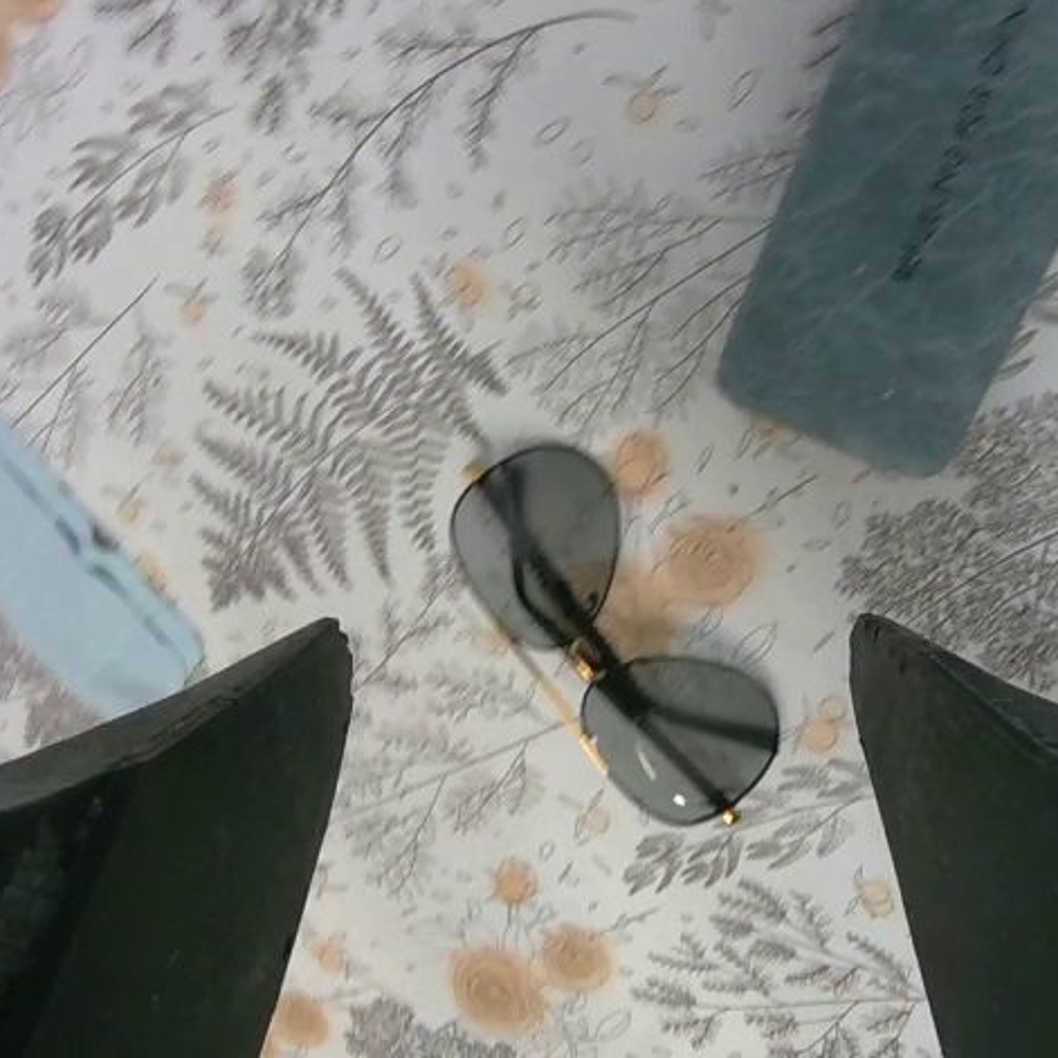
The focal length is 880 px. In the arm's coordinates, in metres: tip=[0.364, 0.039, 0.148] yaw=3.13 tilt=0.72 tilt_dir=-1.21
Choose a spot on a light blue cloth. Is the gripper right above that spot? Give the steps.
Light blue cloth: pixel (10, 524)
Where the gripper would land: (736, 503)
Error right in the image ≈ -0.306 m
Error up in the image ≈ -0.022 m
Image right, in the arm's axes = (cos(yaw), sin(yaw)) = (cos(3.13), sin(3.13)) = (-1.000, 0.012)
Image up, in the arm's axes = (-sin(yaw), cos(yaw)) = (-0.012, -1.000)
Move = error right · image right + error up · image up = -0.306 · (-1.000, 0.012) + (-0.022) · (-0.012, -1.000) = (0.306, 0.018) m
Target = tip + move = (0.364, 0.039) + (0.306, 0.018) = (0.670, 0.057) m
Distance to move = √(0.306² + 0.018²) = 0.307 m
Lined up (within 0.02 m)? 0.307 ≥ 0.02, so no
